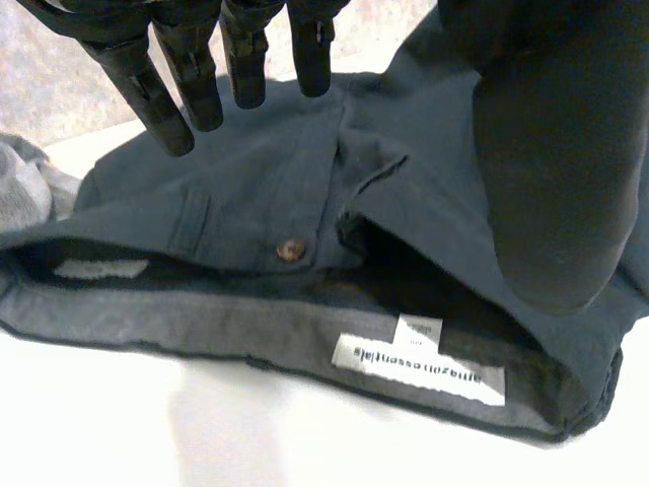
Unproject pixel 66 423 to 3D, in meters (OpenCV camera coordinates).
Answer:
(-0.149, 0.102, 0.226)

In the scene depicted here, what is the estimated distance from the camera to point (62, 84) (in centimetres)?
56.9

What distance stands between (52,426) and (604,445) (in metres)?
0.293

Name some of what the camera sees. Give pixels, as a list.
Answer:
- white label (422,367)
- brown button (290,248)
- cloth (254,194)

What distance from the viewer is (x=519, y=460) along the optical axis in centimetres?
19.0

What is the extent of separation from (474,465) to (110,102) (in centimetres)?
65.4

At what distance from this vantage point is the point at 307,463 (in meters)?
0.199

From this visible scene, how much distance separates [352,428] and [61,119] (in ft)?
2.103

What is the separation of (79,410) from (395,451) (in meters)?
0.183

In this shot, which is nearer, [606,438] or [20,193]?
[606,438]

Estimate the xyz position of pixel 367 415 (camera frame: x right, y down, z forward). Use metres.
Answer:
(0.023, 0.090, 0.213)

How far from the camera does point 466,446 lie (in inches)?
7.73

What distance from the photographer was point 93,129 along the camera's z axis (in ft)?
2.046

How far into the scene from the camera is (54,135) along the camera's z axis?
1.991ft

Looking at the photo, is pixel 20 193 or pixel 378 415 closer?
pixel 378 415

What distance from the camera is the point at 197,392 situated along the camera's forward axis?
0.233 metres

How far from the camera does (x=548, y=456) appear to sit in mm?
190

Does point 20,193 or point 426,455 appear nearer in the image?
point 426,455
